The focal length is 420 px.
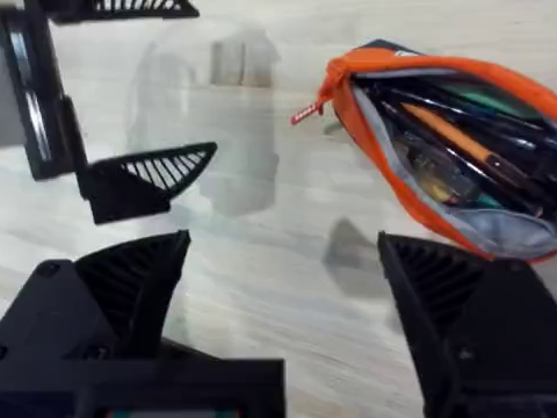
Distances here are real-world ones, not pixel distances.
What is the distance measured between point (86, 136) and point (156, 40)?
0.498 ft

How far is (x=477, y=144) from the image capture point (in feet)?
1.048

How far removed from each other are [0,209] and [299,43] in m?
0.483

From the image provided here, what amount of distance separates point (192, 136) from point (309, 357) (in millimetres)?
263

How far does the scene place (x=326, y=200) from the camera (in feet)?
1.336

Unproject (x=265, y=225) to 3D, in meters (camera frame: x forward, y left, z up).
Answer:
(0.434, 0.014, -0.017)

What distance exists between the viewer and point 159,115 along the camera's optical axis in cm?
48.7

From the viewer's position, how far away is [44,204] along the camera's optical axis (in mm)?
565

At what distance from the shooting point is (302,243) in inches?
16.44

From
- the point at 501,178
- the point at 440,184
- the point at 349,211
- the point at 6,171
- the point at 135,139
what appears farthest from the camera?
the point at 6,171

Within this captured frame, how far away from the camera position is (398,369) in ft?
1.253

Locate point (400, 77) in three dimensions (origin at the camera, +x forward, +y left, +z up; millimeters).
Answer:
(333, -96, 104)

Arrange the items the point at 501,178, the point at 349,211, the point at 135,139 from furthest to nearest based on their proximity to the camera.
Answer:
the point at 135,139, the point at 349,211, the point at 501,178

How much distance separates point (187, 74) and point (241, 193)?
0.150m

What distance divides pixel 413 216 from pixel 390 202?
0.236ft

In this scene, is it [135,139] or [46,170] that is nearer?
[46,170]

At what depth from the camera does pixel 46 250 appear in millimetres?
564

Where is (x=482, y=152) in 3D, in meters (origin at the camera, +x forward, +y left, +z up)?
(0.317, -0.153, 0.042)

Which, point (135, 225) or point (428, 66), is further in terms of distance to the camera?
point (135, 225)

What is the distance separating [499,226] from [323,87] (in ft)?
0.559

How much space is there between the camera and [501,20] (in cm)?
34.6

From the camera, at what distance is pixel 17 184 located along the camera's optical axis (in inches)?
23.10

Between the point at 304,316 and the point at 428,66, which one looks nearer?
the point at 428,66
